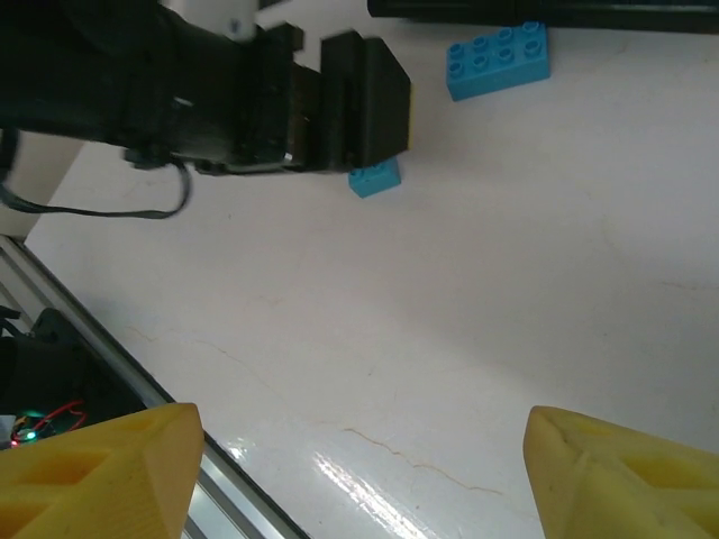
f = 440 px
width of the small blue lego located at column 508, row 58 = 3.6 cm
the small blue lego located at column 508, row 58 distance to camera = 27.6 cm
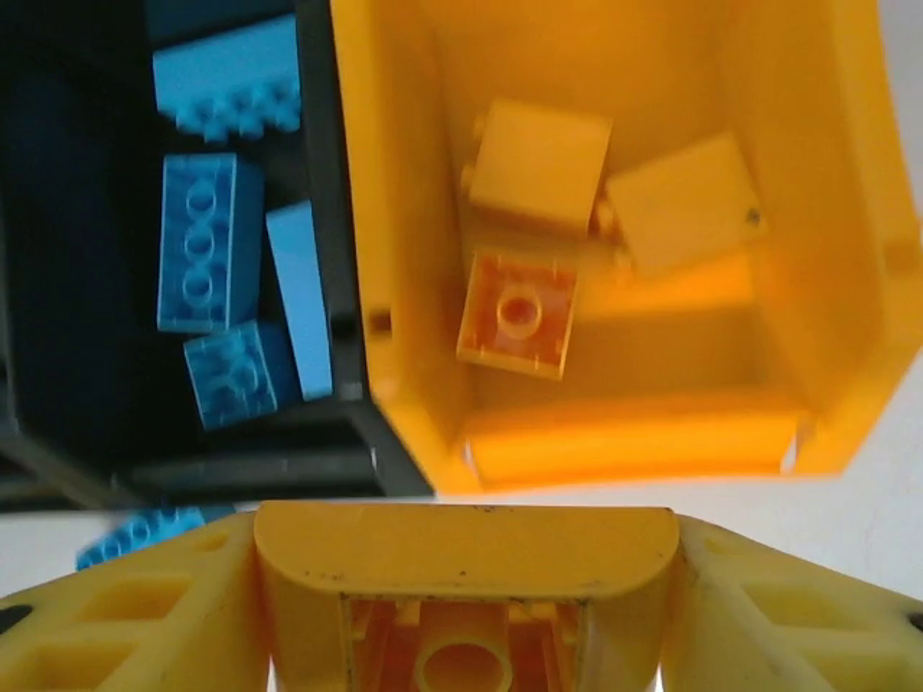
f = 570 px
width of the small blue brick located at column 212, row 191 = 3.5 cm
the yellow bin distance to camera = 18.9 cm
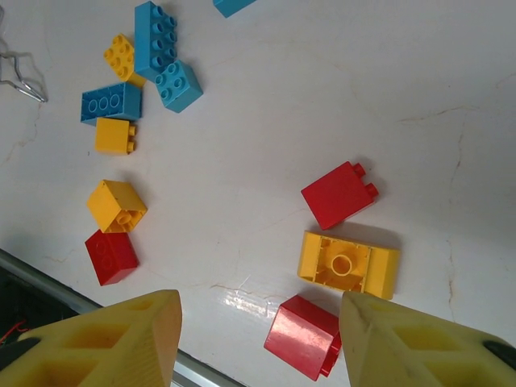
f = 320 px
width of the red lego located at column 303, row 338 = 4.3 cm
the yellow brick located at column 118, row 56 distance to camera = 30.9 cm
